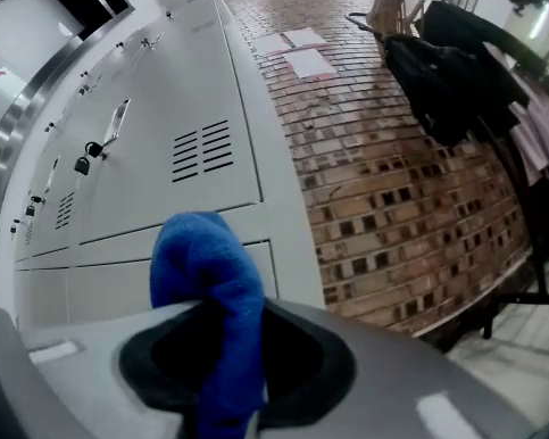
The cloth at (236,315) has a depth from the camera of 8.7 cm.
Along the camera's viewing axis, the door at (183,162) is 15.4 cm out.
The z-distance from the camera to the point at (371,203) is 57.3 cm.
